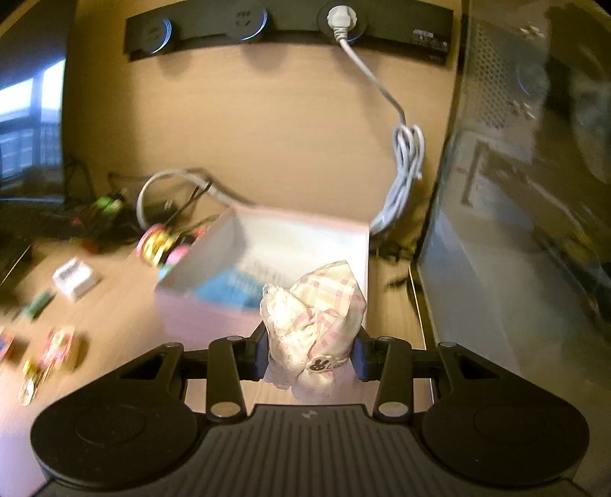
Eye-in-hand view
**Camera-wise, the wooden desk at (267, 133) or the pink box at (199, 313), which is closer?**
the pink box

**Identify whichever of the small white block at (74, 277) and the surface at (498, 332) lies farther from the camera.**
the small white block at (74, 277)

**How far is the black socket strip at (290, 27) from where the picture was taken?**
26.4 cm

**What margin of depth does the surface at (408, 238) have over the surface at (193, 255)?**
10.2 cm

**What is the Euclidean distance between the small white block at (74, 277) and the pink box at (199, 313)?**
22.8 cm

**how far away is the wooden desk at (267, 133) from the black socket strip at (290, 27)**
15.4 cm

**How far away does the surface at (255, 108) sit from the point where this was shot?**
34.5 cm

